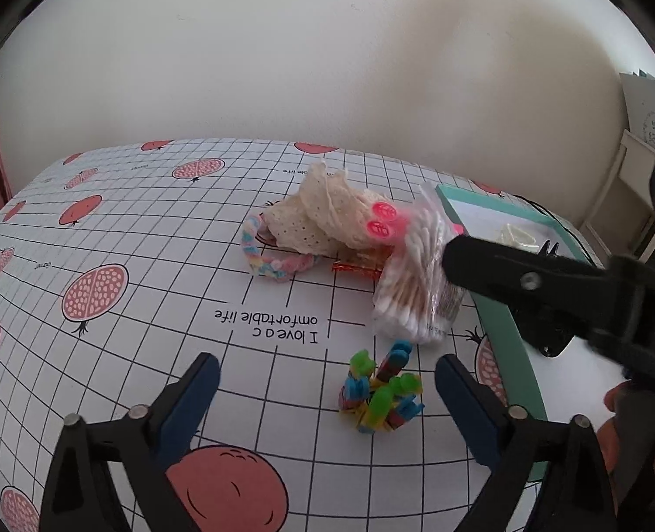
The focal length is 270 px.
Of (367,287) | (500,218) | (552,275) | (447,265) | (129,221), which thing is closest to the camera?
(552,275)

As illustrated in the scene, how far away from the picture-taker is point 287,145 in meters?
0.375

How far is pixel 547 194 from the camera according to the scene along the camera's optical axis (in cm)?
42.4

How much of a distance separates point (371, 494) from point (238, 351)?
107 mm

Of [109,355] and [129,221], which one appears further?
[129,221]

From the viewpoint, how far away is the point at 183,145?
365 mm

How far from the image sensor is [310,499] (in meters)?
0.090

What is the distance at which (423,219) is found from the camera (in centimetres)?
13.7

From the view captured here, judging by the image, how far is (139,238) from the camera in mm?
201

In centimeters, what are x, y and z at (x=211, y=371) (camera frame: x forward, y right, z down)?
(9.2, -4.6, 4.1)

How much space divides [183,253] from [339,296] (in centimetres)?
12.9

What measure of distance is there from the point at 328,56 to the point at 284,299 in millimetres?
398

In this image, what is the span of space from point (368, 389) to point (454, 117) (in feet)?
1.516

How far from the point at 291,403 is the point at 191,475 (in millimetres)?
68

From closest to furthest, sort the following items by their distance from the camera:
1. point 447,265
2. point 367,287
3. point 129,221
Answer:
point 447,265 < point 367,287 < point 129,221

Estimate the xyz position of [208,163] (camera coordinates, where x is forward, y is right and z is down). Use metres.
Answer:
(0.317, -0.160, -0.141)

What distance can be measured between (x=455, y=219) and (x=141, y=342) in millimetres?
271

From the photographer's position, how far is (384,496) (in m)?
0.093

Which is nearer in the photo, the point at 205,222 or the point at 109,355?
the point at 109,355

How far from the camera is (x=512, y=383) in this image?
13.5 cm

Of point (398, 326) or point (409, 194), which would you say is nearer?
point (398, 326)

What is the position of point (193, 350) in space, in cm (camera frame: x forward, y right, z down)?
(13.8, -7.9, 4.9)

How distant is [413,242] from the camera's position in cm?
13.9
